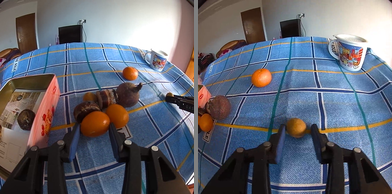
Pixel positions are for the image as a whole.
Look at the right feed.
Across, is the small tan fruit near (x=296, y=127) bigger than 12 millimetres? yes
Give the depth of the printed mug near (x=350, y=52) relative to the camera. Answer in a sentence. The printed mug near (x=350, y=52) has a depth from the camera of 179 millimetres.
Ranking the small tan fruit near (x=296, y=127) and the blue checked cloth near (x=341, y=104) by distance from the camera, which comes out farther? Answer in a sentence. Between the blue checked cloth near (x=341, y=104) and the small tan fruit near (x=296, y=127), the one that lies farther from the camera is the blue checked cloth.
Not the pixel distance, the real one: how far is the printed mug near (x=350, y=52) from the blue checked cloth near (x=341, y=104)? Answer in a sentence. The printed mug near (x=350, y=52) and the blue checked cloth near (x=341, y=104) are 147 millimetres apart.
